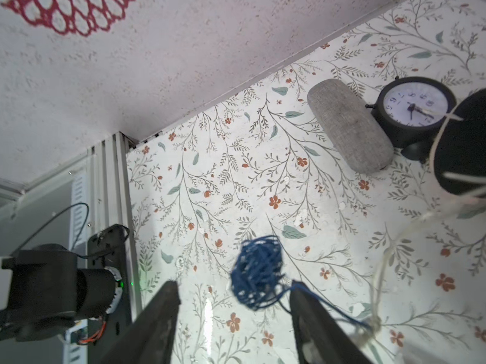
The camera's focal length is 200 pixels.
Question: how about the black alarm clock at pixel [415, 110], up or down from the gripper axis in the gripper cam?
Answer: up

Question: I need the approach-axis distance from the fingertips to the black alarm clock at pixel [415, 110].
Answer: approximately 222 mm

Question: Give the distance from the end effector fingertips to the grey fabric case at pixel [348, 125].
Answer: approximately 285 mm

